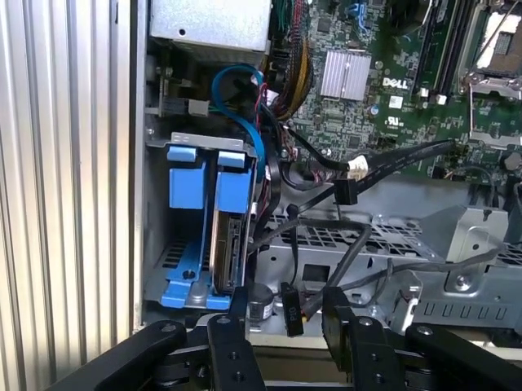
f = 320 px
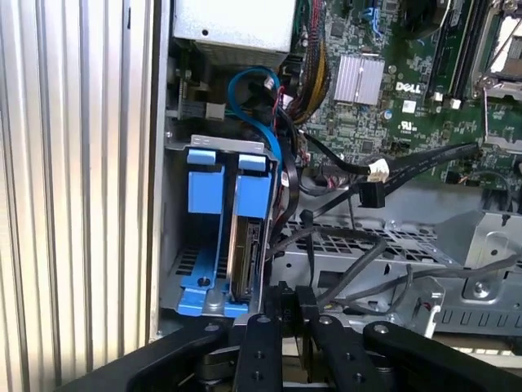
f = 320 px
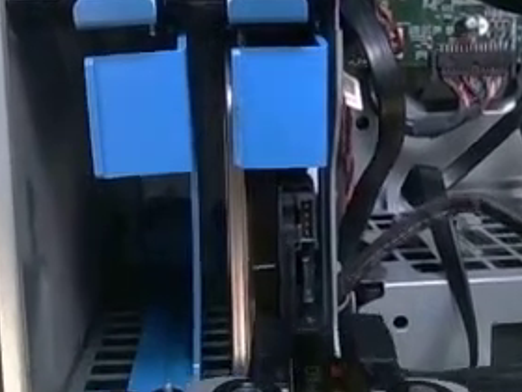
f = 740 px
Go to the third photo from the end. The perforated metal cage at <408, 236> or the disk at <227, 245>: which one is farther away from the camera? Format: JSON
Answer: {"estimate": "perforated metal cage"}
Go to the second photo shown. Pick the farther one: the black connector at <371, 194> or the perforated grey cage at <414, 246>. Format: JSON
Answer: {"estimate": "perforated grey cage"}
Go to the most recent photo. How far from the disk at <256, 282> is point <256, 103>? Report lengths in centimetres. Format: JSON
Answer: {"estimate_cm": 4.2}
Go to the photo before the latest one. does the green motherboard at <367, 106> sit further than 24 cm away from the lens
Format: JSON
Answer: {"estimate": true}
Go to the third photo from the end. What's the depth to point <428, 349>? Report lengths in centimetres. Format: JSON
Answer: {"estimate_cm": 9.9}
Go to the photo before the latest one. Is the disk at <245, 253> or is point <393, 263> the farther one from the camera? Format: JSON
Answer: {"estimate": "point <393, 263>"}
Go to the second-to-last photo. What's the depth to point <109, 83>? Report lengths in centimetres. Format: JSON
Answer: {"estimate_cm": 32.5}
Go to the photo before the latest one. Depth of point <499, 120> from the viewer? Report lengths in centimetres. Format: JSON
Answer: {"estimate_cm": 33.6}
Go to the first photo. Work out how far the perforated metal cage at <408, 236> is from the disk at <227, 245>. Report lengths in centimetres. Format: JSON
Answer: {"estimate_cm": 21.8}
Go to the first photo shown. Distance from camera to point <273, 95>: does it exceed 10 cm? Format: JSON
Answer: {"estimate": true}
